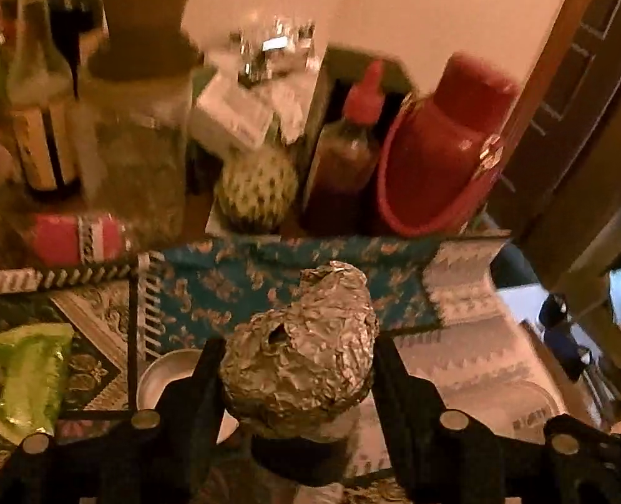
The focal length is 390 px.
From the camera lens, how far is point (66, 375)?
0.723 ft

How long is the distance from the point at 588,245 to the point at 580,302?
241 mm

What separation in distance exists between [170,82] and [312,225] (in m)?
0.182

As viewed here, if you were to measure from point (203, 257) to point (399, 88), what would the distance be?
0.221 metres

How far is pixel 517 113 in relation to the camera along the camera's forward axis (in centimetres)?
68.6

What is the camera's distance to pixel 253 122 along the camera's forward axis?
390mm

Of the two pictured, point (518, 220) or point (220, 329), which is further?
point (518, 220)

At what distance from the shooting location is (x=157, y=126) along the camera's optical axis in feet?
0.825

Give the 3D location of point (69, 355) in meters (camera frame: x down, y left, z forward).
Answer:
(0.076, 0.176, 0.232)

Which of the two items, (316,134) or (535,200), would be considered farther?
(535,200)

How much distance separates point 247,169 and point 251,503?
0.861 feet

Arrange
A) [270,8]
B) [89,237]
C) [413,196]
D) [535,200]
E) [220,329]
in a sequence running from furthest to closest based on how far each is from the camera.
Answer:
[535,200]
[270,8]
[413,196]
[220,329]
[89,237]

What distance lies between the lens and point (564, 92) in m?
1.202

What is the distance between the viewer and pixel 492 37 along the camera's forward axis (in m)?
0.546

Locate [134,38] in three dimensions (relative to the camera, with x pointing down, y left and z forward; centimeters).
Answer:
(-14.4, 11.7, 20.8)

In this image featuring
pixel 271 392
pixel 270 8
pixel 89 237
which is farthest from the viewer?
pixel 270 8

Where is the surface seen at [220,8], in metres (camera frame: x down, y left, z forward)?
(-0.329, 0.119, 0.431)

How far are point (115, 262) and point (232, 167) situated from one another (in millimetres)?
133

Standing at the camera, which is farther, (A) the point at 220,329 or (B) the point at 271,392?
(A) the point at 220,329

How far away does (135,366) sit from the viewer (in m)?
0.245

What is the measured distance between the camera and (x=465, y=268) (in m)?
0.363

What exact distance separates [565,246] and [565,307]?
281 millimetres

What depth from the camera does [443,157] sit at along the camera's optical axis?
0.287 meters
